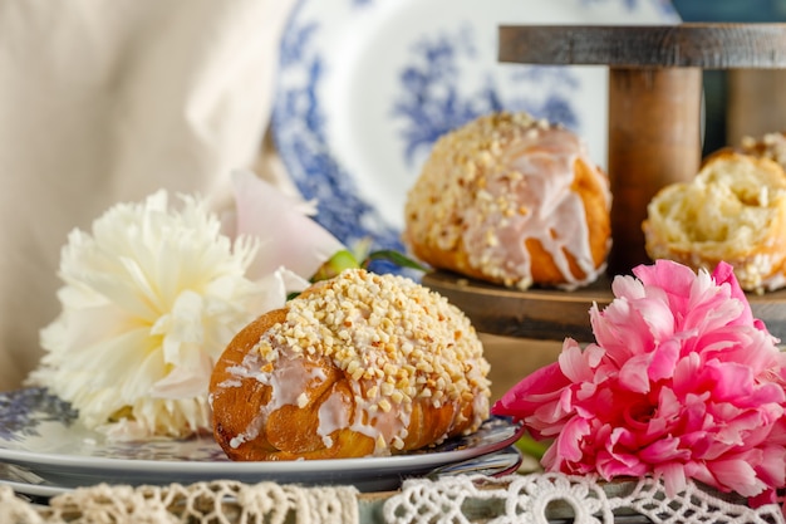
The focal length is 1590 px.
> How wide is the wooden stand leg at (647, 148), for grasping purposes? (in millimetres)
Approx. 43 mm.
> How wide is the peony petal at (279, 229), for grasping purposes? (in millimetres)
Approx. 37 mm.
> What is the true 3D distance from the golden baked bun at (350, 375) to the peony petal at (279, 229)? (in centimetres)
Approx. 15.5 cm.
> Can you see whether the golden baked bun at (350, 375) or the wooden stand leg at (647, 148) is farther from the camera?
The wooden stand leg.
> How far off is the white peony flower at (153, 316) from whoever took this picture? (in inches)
Approx. 26.4 in.
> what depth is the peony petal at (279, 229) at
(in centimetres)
Approx. 72.4 cm.
